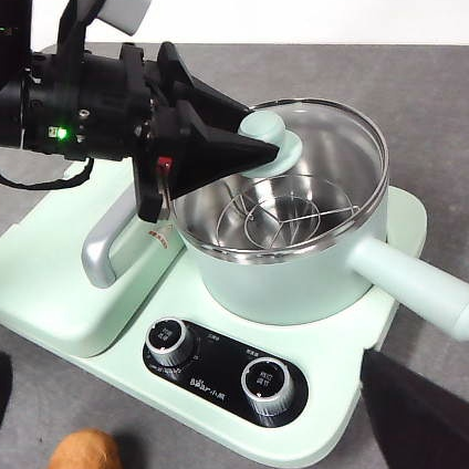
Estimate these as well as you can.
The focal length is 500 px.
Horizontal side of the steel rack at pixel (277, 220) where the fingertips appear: left
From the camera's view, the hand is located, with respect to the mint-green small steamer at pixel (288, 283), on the left.
